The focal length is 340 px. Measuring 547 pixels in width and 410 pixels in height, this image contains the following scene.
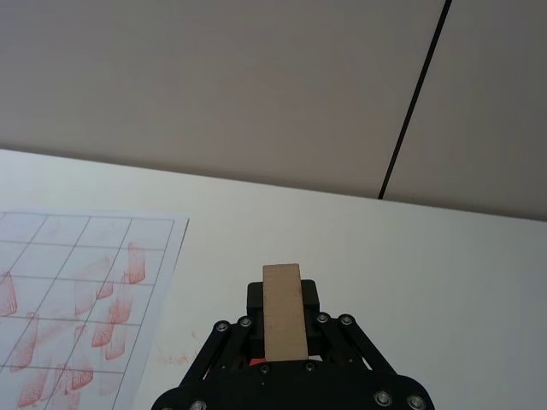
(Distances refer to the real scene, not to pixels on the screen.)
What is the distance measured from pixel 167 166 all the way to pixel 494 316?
0.343 metres

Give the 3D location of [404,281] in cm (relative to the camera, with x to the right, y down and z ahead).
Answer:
(11.2, 6.6, 28.8)

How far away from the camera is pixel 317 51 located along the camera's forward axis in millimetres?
283

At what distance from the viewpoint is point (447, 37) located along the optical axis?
0.266 metres

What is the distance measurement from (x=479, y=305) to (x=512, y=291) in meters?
0.038

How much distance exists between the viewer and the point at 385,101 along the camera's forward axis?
303 mm

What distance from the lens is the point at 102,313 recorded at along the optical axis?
0.249 m

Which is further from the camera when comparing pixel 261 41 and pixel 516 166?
pixel 516 166

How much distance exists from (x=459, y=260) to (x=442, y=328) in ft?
0.244

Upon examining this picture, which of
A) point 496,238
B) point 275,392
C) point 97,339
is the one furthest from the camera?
point 496,238

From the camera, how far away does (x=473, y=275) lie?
0.298 m

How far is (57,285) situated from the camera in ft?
0.858

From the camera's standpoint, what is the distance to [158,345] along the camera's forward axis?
23.9cm

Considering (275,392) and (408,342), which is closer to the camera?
(275,392)

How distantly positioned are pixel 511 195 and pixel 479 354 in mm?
184

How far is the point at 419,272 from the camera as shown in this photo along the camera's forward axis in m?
0.295

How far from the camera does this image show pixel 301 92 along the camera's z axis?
0.307 meters

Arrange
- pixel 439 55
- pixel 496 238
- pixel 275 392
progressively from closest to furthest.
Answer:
pixel 275 392 < pixel 439 55 < pixel 496 238

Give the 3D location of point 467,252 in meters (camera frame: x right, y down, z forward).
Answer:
(0.180, 0.045, 0.313)

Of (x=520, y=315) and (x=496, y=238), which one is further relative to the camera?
(x=496, y=238)

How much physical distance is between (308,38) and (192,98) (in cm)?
12.2

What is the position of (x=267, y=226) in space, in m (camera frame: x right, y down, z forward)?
(-0.008, 0.021, 0.318)

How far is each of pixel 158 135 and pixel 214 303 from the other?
7.47 inches
